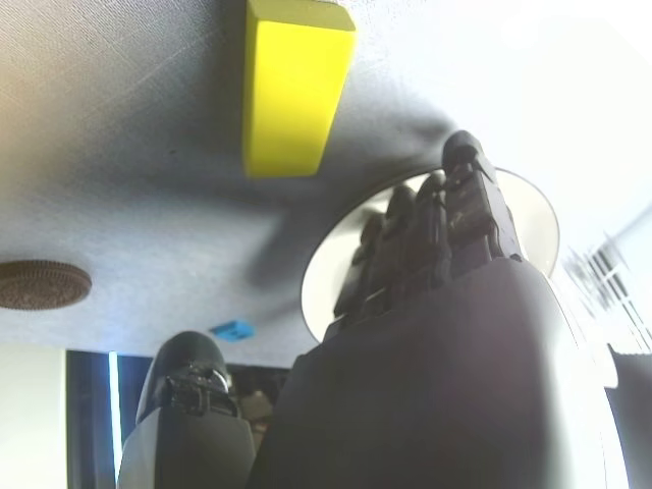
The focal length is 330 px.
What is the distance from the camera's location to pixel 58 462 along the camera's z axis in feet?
1.328

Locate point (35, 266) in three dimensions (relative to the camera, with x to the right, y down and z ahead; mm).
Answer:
(-150, 3, 157)

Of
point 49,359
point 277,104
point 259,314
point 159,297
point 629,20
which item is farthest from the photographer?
point 49,359

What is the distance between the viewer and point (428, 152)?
0.179 m

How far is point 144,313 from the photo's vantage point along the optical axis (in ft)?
0.803

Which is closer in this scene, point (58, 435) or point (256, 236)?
point (256, 236)

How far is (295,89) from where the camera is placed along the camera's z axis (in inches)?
4.05

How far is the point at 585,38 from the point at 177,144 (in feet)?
0.581

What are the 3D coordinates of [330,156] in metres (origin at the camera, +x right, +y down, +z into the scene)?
(-0.009, -0.049, 0.158)

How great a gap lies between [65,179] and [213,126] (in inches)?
2.34

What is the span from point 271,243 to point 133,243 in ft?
0.241

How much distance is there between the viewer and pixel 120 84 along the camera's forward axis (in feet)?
0.330

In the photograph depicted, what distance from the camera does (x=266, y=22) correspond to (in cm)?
8.3

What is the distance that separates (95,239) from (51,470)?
429 millimetres

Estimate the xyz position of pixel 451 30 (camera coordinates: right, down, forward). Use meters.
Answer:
(0.037, -0.083, 0.121)

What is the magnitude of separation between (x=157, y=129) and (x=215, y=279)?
131mm

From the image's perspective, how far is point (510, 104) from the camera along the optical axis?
0.166 meters

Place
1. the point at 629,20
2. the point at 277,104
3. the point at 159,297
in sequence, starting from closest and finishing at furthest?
the point at 277,104, the point at 629,20, the point at 159,297

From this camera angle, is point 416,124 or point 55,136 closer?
point 55,136

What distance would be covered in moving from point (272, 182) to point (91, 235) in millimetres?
87

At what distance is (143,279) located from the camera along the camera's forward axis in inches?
8.05

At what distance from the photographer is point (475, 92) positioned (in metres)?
0.152

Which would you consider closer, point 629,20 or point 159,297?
point 629,20
